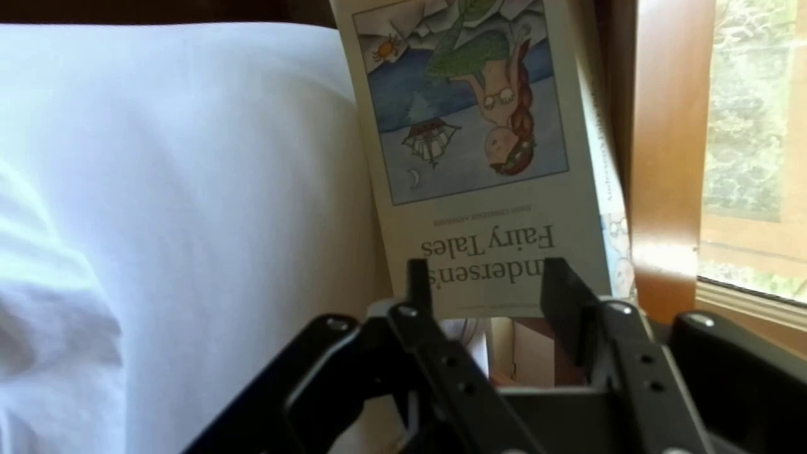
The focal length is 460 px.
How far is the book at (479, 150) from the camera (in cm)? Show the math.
Real size ~ 13.2 cm
Edge pixels: (369, 168), (607, 130)
Size in the image = sqrt((607 - 369)**2 + (168 - 130)**2) = 241 px
Distance from the camera = focal length * real size / size in the image = 460 * 13.2 / 241 = 25.2 cm
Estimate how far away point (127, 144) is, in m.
0.218
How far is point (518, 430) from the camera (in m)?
0.075
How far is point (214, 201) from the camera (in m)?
0.237
